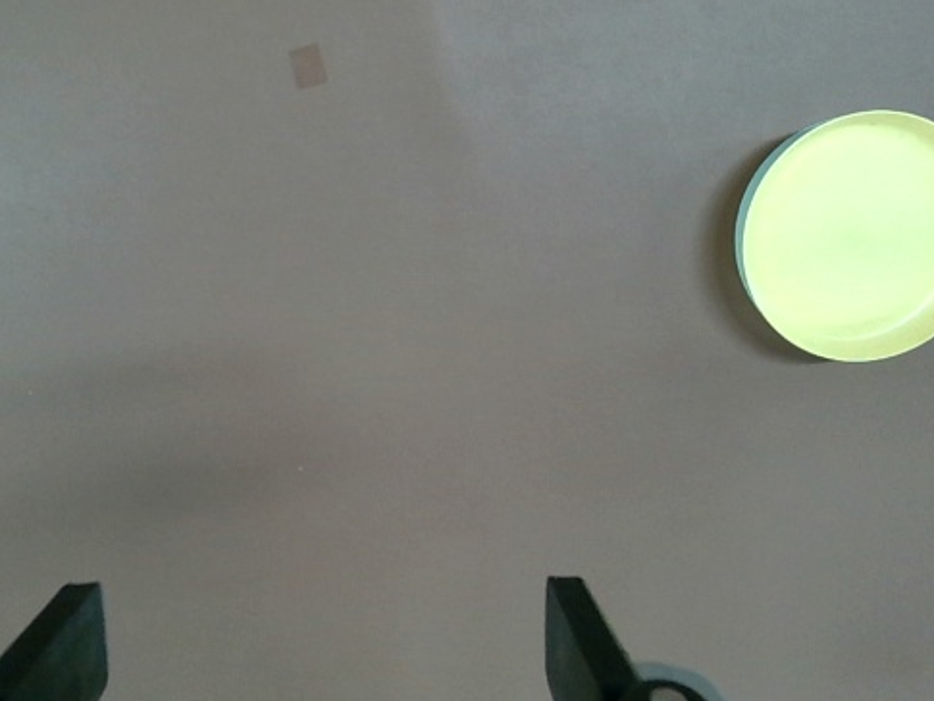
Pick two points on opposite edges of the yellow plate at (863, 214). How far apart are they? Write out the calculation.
Actual size: about 19.2 cm
Edge pixels: (860, 112), (860, 361)
Size in the image = 361 - 112 = 249 px
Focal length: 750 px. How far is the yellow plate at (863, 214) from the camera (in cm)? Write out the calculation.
Distance from the camera = focal length * actual size / size in the image = 750 * 19.2 / 249 = 57.8 cm
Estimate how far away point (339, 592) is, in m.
0.632
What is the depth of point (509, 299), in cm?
59.2
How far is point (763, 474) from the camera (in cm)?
61.3
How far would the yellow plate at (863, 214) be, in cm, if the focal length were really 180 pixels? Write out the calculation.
Distance from the camera = focal length * actual size / size in the image = 180 * 19.2 / 249 = 13.9 cm
